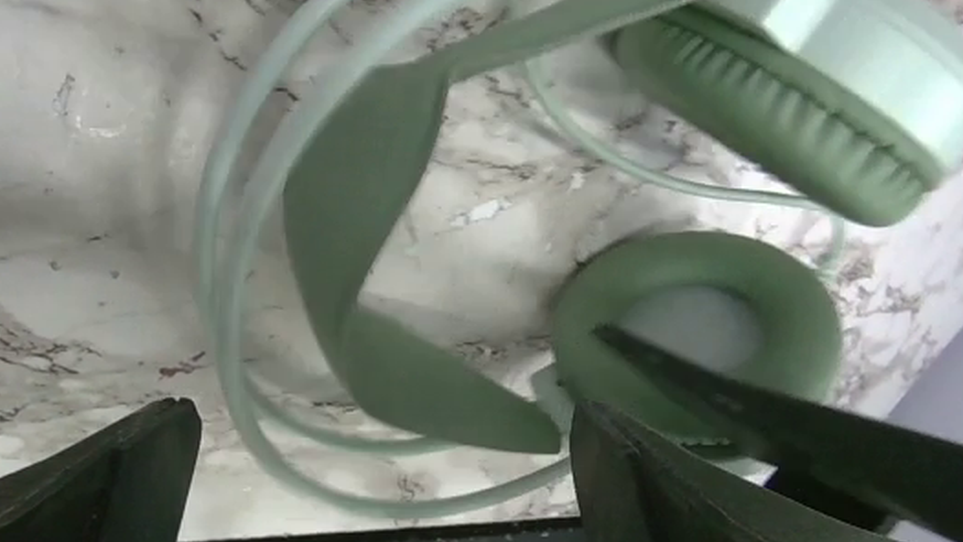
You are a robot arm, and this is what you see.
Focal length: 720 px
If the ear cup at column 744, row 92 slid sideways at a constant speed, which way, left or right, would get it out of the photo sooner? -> right
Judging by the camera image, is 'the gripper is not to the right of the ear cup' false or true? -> true
